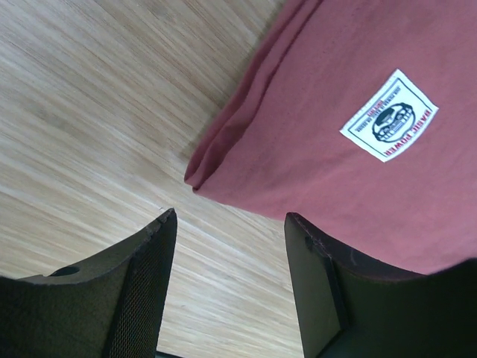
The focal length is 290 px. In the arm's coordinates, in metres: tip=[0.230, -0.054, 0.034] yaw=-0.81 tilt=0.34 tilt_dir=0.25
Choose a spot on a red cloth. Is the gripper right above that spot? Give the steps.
Red cloth: at (273, 156)
Where the gripper would land: (225, 188)
Gap right in the picture: about 0.027 m
Gap up in the picture: about 0.018 m
Picture right, in the arm's axes = (cos(yaw), sin(yaw)) = (cos(-0.81), sin(-0.81)) = (0.689, -0.724)
Picture up, in the arm's axes = (-sin(yaw), cos(yaw)) = (0.724, 0.689)
Move = gap right * picture right + gap up * picture up = 0.027 * (0.689, -0.724) + 0.018 * (0.724, 0.689) = (0.032, -0.007) m
Goal = tip + move = (0.230, -0.054) + (0.032, -0.007) = (0.262, -0.061) m
Distance to move = sqrt(0.032^2 + (-0.007)^2) = 0.033 m
Lined up (within 0.02 m)? 0.033 >= 0.02, so no
